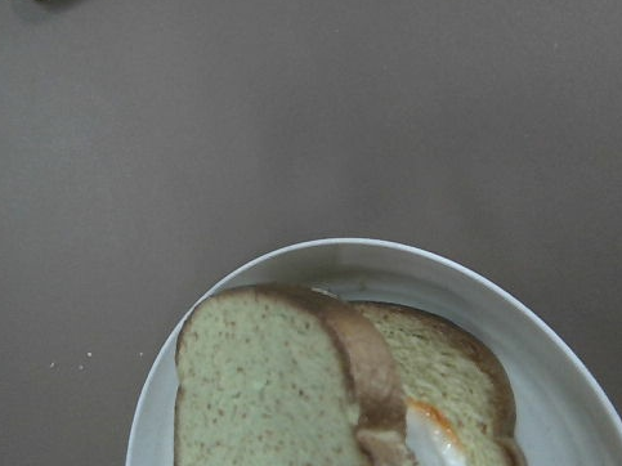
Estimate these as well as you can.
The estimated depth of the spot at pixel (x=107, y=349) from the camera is 30.8 cm.
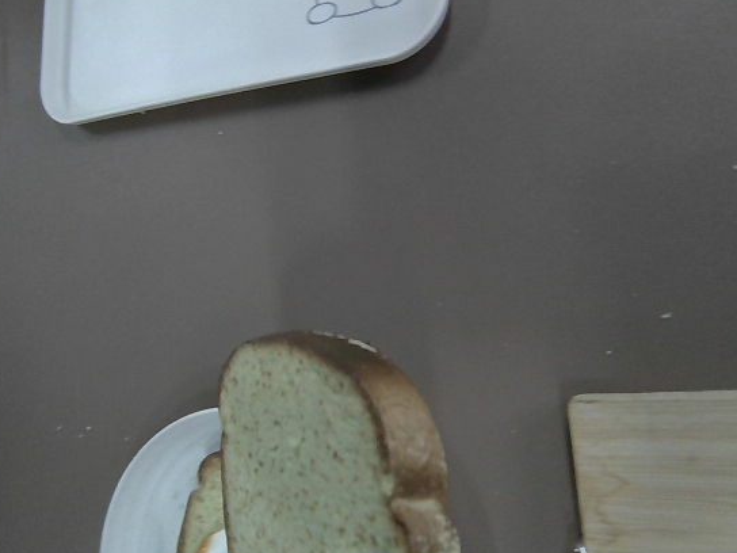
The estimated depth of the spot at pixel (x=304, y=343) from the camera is 16.4 cm.
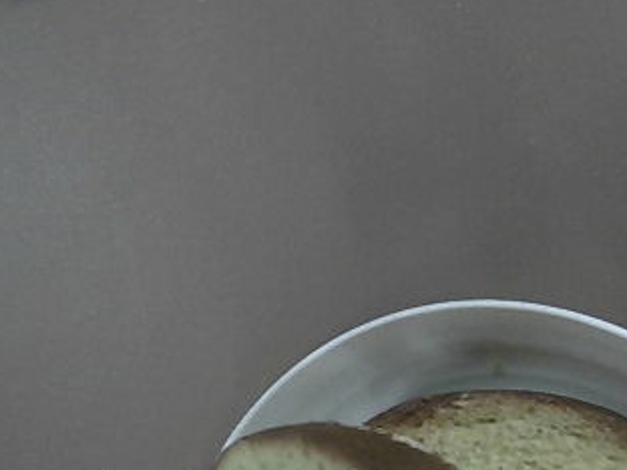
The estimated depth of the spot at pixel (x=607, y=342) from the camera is 21.8 cm.
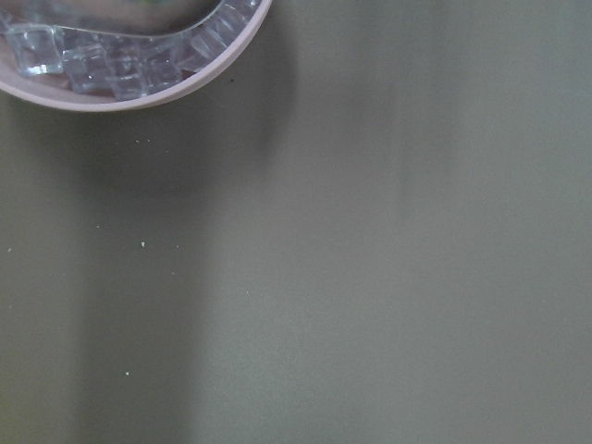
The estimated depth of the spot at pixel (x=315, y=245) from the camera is 31.2 cm.
